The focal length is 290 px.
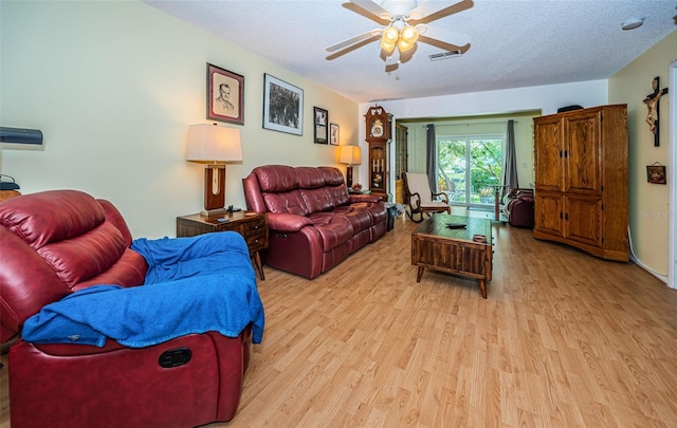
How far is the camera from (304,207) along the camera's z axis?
144 inches

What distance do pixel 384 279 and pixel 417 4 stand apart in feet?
7.51

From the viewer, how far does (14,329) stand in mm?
943

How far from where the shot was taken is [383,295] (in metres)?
2.51

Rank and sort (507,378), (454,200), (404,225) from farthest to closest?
1. (454,200)
2. (404,225)
3. (507,378)

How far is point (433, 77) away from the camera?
13.5 ft

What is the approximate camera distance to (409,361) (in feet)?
5.39

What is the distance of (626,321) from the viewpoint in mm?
2035

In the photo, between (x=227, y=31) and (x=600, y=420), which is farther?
(x=227, y=31)

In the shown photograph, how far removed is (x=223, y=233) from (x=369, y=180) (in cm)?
411

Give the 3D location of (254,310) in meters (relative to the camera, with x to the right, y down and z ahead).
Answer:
(-0.33, 0.38, 1.16)

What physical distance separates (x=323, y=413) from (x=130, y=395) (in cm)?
76

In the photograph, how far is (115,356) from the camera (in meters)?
1.02

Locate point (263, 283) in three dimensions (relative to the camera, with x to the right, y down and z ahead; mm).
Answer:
(-703, 658, 2760)

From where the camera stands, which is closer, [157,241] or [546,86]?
[157,241]

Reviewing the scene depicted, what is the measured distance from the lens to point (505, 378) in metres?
1.50

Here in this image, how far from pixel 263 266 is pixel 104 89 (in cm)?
204

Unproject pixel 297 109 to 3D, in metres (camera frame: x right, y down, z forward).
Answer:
(-0.57, -1.45, 4.07)

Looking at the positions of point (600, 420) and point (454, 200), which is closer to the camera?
point (600, 420)

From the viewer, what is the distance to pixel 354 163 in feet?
17.3

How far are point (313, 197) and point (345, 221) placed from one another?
0.84m

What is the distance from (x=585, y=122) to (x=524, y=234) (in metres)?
1.89

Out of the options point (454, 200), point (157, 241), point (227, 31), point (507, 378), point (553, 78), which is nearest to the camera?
point (507, 378)
